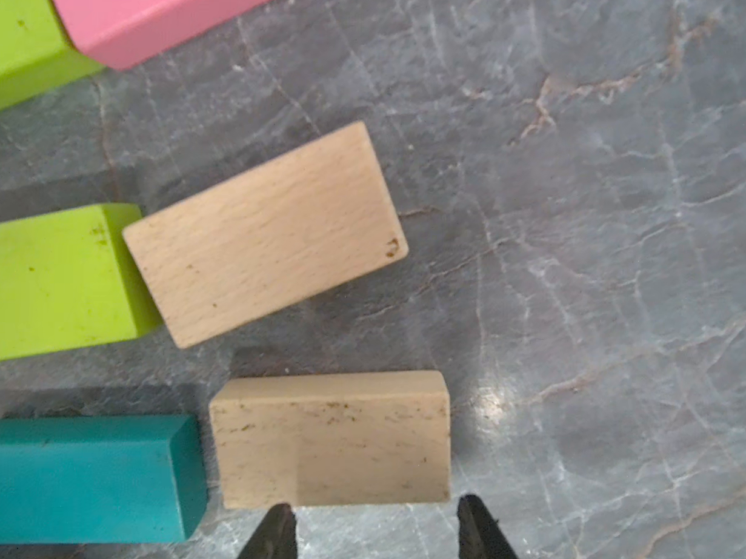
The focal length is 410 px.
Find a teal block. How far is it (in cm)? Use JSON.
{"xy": [54, 479], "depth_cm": 10.9}
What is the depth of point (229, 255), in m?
0.093
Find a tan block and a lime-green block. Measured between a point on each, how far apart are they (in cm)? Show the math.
Tan block: at (317, 439), depth ≈ 10.3 cm
Lime-green block: at (34, 285), depth ≈ 9.5 cm
Gap across the image ≈ 7.5 cm
Depth gap = 10.3 − 9.5 = 0.8 cm
Distance = √(gap across the image² + depth gap²) = √(7.5² + 0.8²) = 7.5 cm
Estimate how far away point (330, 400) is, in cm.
10.1
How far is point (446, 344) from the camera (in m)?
0.110
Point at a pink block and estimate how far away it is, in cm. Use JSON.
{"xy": [139, 3], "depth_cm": 8.2}
